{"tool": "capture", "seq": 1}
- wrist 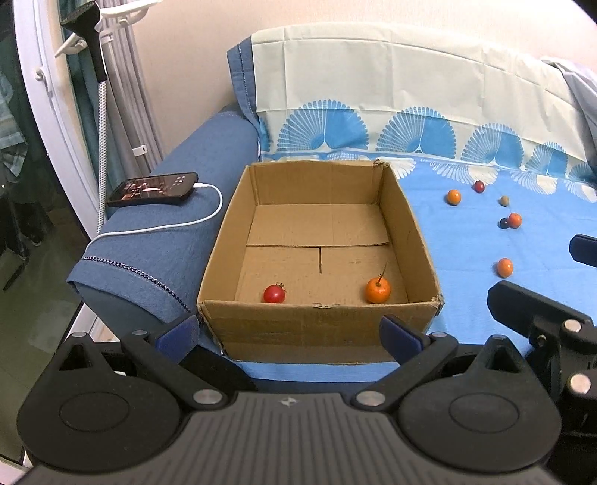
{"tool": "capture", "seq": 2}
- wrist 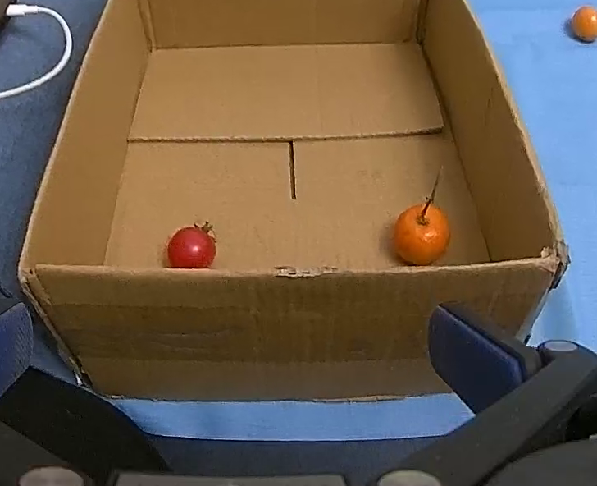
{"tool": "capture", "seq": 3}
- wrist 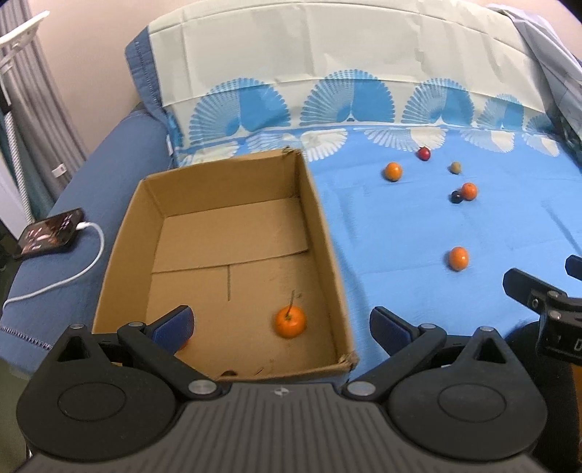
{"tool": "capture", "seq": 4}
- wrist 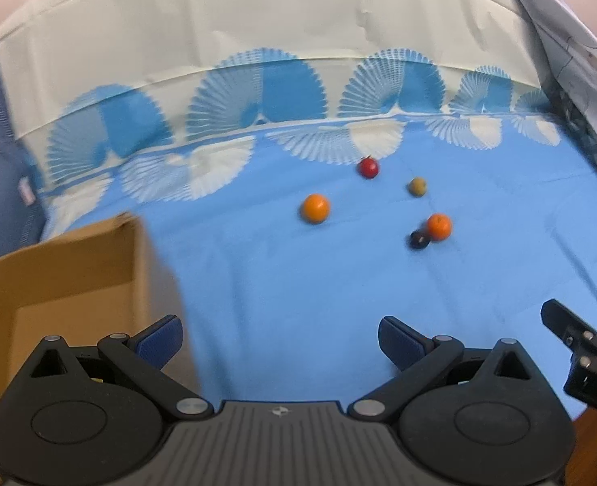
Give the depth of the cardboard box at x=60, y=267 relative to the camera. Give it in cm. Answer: 26.7cm
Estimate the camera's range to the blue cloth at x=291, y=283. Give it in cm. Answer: 35.7cm
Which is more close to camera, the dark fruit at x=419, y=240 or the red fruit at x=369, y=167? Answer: The dark fruit
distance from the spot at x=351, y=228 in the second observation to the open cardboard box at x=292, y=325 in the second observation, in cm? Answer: 13.3cm
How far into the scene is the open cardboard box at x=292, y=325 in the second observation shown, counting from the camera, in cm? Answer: 31.3cm
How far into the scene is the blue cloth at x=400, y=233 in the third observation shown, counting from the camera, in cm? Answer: 44.1cm
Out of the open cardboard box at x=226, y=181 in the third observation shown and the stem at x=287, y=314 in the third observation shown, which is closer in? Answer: The stem
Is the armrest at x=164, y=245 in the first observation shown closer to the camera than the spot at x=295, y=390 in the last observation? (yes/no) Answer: No
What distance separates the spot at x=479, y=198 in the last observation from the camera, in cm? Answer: 44.0cm
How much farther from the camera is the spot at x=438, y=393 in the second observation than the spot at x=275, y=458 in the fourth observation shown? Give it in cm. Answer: 33.3cm
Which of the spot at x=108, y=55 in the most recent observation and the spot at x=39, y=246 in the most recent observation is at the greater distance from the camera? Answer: The spot at x=108, y=55 in the most recent observation
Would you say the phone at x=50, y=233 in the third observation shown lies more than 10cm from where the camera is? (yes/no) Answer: Yes
